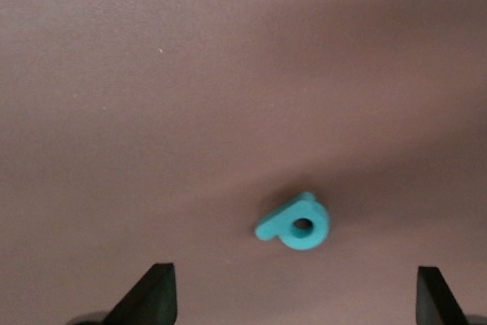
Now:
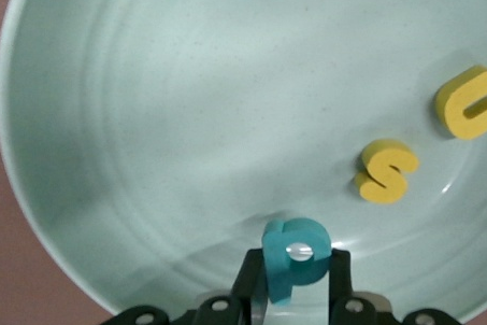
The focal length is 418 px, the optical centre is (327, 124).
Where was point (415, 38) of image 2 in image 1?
out of view
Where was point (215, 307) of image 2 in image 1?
on the gripper
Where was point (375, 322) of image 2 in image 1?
on the gripper
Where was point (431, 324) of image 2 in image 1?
on the gripper
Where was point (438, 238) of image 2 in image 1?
out of view
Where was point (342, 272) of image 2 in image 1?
on the gripper
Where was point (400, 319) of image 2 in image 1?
on the gripper
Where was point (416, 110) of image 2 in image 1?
out of view
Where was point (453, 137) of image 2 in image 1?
out of view
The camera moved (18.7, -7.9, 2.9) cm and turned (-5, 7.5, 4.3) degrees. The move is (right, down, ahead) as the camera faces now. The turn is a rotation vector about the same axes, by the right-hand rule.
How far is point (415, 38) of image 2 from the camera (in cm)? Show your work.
Match in image 1: out of view, so can't triangulate
Estimated depth ≈ 14.6 cm
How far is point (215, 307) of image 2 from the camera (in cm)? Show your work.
Match in image 1: it moves with the camera, so can't triangulate
Estimated depth ≈ 11.6 cm
